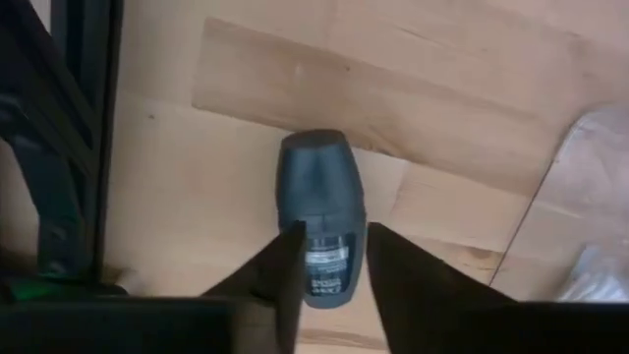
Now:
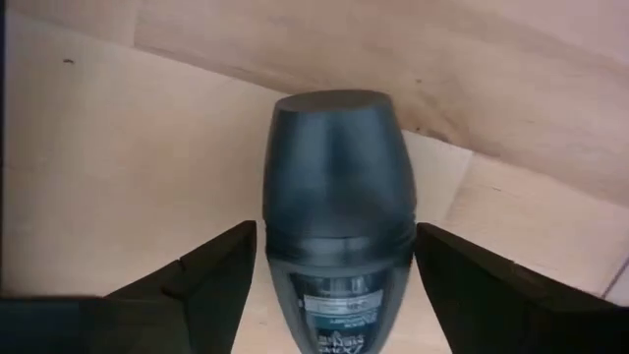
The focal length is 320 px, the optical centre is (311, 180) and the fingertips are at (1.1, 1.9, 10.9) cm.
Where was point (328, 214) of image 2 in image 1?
[313, 202]
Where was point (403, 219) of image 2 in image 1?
[356, 204]
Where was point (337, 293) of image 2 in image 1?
[320, 248]
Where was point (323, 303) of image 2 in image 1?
[313, 256]
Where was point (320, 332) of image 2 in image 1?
[313, 277]
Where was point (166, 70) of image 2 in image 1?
[212, 119]
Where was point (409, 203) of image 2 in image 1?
[361, 196]
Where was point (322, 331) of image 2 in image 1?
[314, 276]
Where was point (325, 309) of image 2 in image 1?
[314, 260]
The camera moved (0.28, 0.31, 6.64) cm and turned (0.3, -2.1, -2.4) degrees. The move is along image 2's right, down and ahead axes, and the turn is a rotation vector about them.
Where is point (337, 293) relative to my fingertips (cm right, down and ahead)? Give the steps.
Same point in image 1: (320, 248)
Lens distortion: small
Corrected for the turn = (320, 248) rotated by (-0.3, 2.1, 2.4) degrees = (329, 250)
Disparity in y = 250 - 293 = -43 px
Pixels from centre = 250 - 180 = 70 px
Depth = (focal length * move down - pixels from centre * move ahead) / disparity = (320 * 0.31 - 70 * 6.64) / (-43) = (99.2 - 464.8) / (-43) = -365.6 / (-43) = 8.5 cm
Right of the camera = (x - centre x) * depth / focal length = (337 - 311) * 8.5 / 320 = 0.7 cm
Down from the camera = (y - centre y) * depth / focal length = (293 - 180) * 8.5 / 320 = 3.0 cm
Offset = (right, down, depth) - fingertips = (0.7, 3.0, 8.5) - (1.1, 1.9, 10.9) = (-0.4, 1.1, -2.4) cm
Between the fingers? maybe
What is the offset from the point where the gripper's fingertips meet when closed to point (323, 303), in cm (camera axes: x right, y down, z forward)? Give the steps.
Same point in image 1: (313, 256)
Lens distortion: small
Corrected for the turn = (313, 256) rotated by (-0.3, 2.1, 2.4) degrees = (322, 258)
Disparity in y = 258 - 303 = -45 px
Pixels from centre = 258 - 180 = 78 px
Depth = (focal length * move down - pixels from centre * move ahead) / disparity = (320 * 0.31 - 78 * 6.64) / (-45) = (99.2 - 517.92) / (-45) = -418.72 / (-45) = 9.3 cm
Right of the camera = (x - centre x) * depth / focal length = (323 - 311) * 9.3 / 320 = 0.3 cm
Down from the camera = (y - centre y) * depth / focal length = (303 - 180) * 9.3 / 320 = 3.6 cm
Offset = (right, down, depth) - fingertips = (0.3, 3.6, 9.3) - (1.1, 1.9, 10.9) = (-0.8, 1.7, -1.6) cm
Between the fingers? maybe
